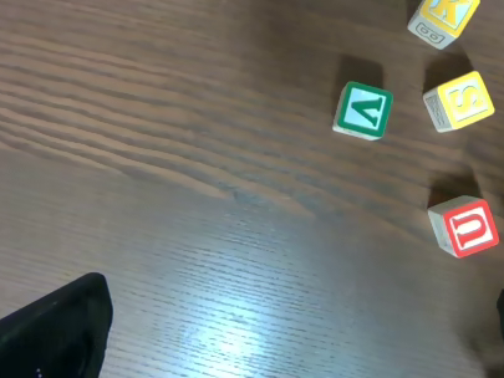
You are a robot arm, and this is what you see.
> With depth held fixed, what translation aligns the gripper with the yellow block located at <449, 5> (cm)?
Right 9.6 centimetres, up 4.5 centimetres.
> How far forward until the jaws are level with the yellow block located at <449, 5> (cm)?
20.6 centimetres.
